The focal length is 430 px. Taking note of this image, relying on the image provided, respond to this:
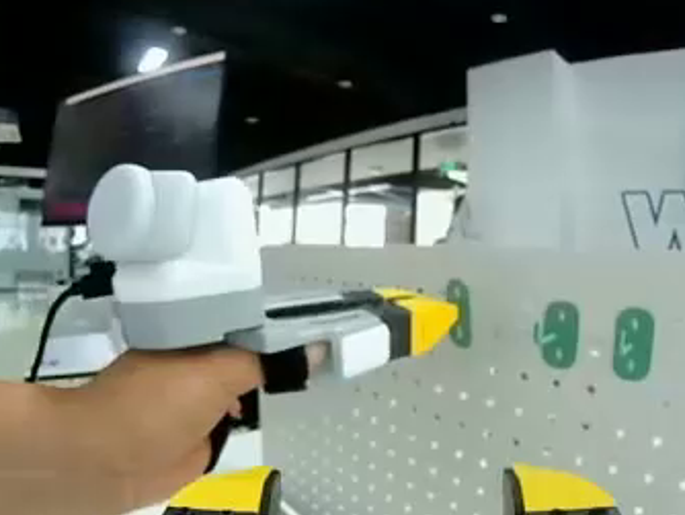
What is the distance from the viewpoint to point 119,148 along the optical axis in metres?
0.882

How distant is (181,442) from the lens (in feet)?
0.542

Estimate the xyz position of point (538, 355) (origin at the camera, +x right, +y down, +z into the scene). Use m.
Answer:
(0.132, 0.067, 0.269)

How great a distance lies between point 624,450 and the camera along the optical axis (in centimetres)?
21.2

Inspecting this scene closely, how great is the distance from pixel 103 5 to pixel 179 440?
3.272 m

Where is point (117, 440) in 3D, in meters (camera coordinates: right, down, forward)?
(-0.095, 0.074, 0.151)

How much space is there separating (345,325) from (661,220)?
269.4cm

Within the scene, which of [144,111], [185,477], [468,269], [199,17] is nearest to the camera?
[185,477]

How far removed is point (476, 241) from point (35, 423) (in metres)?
2.952

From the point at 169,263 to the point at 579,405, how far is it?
0.253 m

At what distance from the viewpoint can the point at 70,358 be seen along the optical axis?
86.8 cm

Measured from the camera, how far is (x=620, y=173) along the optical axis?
2.313 meters

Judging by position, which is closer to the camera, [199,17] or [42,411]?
[42,411]

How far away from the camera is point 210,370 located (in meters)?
0.173

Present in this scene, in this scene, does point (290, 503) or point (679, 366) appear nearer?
point (679, 366)

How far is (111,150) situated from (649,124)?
2.806 m

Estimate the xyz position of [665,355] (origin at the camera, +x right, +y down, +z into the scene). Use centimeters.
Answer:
(18.7, 5.8, 19.8)

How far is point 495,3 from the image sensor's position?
2.299 metres

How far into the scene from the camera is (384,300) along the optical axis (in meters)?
0.248

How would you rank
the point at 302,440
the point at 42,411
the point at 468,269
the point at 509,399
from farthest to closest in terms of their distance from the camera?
1. the point at 302,440
2. the point at 468,269
3. the point at 509,399
4. the point at 42,411

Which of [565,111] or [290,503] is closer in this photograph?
[290,503]

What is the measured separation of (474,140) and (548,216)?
0.810 meters

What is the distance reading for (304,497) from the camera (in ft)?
1.645
